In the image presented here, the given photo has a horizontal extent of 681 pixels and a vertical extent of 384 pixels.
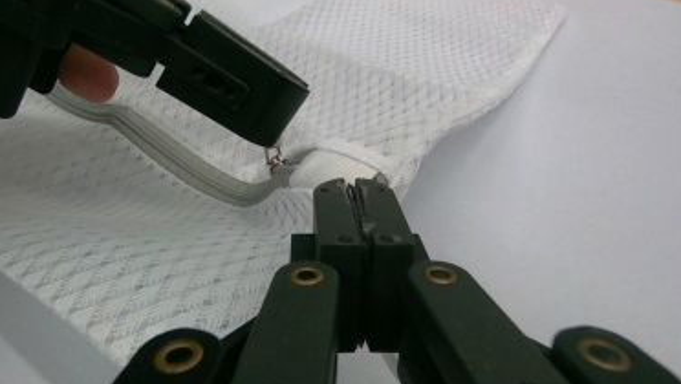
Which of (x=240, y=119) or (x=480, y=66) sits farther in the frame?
(x=480, y=66)

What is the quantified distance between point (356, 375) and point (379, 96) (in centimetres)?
14.5

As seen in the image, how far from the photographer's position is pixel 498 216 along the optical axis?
173 millimetres

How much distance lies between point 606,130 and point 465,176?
0.09 meters

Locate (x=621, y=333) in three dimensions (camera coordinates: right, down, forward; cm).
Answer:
(9.9, 5.0, 14.2)

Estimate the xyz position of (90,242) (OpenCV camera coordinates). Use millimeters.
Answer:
(-95, 19, 147)

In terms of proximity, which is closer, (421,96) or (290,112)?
(290,112)

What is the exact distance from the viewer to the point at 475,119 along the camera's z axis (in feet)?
0.68

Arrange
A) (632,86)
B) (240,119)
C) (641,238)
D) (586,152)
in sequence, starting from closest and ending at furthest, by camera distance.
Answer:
1. (240,119)
2. (641,238)
3. (586,152)
4. (632,86)

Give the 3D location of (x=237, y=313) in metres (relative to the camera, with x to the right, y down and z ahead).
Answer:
(-0.032, 0.038, 0.123)

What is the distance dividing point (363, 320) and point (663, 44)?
321 millimetres

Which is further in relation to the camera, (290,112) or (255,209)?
(255,209)

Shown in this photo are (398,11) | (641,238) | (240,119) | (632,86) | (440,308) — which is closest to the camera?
(440,308)

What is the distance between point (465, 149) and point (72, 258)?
174mm

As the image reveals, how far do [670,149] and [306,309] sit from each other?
23.2 centimetres

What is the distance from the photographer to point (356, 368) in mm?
129

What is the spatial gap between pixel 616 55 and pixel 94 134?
31.7 cm

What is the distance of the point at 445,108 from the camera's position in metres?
0.21

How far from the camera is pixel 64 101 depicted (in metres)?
0.19

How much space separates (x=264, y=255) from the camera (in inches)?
5.89

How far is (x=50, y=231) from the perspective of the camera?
0.15m

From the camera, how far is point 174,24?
0.337 feet

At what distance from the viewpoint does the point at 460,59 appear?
0.827 feet
